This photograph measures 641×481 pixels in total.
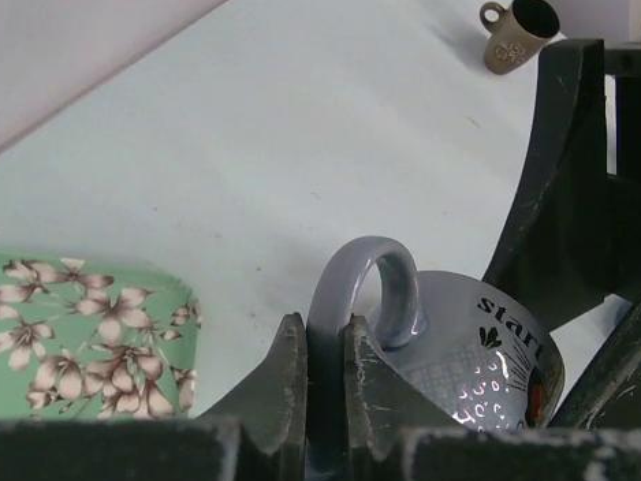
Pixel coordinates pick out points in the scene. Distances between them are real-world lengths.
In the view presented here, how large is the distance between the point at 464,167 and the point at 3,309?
1.623ft

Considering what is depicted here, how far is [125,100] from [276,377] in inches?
20.69

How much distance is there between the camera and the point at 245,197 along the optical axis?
1.806ft

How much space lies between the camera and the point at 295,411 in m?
0.08

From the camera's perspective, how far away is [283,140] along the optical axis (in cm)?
58.6

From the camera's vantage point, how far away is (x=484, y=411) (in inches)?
5.49

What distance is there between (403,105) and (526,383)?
53.8cm

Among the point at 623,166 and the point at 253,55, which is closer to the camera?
the point at 623,166

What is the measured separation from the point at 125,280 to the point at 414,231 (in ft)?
0.98

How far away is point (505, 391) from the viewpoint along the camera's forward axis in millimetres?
144

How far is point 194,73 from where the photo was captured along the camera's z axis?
0.59 m

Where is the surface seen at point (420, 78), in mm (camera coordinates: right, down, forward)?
(124, -201, 668)

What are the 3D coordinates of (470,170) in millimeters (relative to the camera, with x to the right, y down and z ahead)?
(179, -83, 634)

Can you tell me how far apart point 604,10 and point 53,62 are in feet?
2.37

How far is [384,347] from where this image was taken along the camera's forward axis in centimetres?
15.1

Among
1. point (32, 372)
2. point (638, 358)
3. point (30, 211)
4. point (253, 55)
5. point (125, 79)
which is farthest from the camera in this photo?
point (253, 55)

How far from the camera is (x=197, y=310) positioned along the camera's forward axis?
1.602 feet

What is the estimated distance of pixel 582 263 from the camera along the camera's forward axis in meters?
0.20

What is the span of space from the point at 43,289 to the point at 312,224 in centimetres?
25.6

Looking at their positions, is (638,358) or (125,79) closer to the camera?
(638,358)

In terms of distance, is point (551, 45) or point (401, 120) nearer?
point (551, 45)

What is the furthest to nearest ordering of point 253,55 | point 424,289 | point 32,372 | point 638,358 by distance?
point 253,55 > point 32,372 > point 424,289 > point 638,358

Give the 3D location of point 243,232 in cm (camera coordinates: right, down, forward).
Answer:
(-7.6, -0.7, 53.6)
